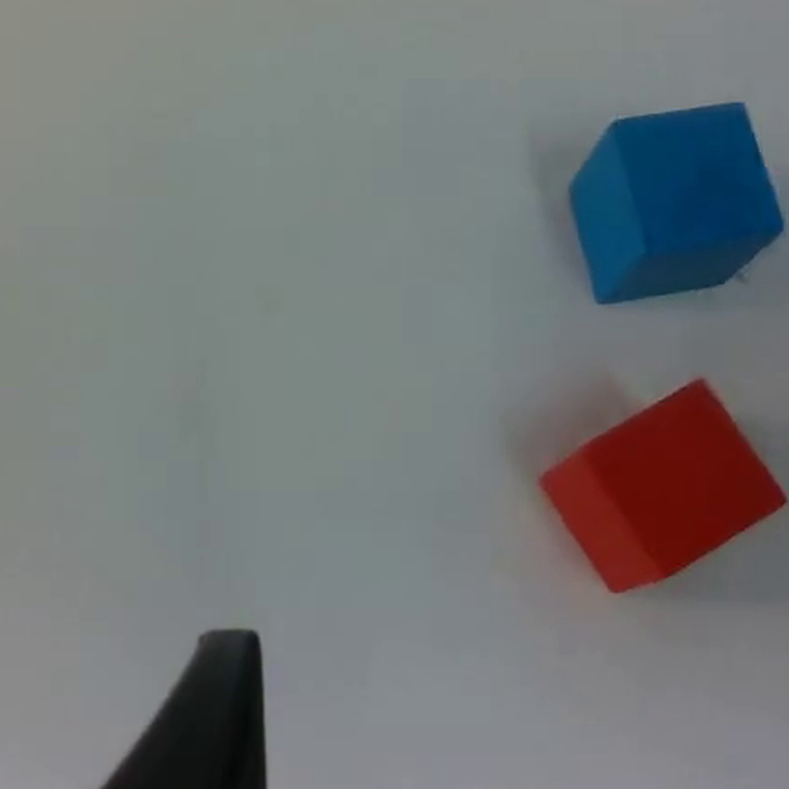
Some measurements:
Q1. In screen terms, is the blue block at (x=674, y=202) up or down from the cube at (x=670, y=483)?
A1. Up

Q2. Does the cube at (x=670, y=483) have a width below 10 centimeters? Return a boolean.
A2. True

Q3. Right or left: which way would the blue block at (x=674, y=202) need to move to be horizontally centred in the frame?
A3. Left

Q4. Would you say the blue block at (x=674, y=202) is narrower than 20 centimeters? Return a boolean.
A4. True

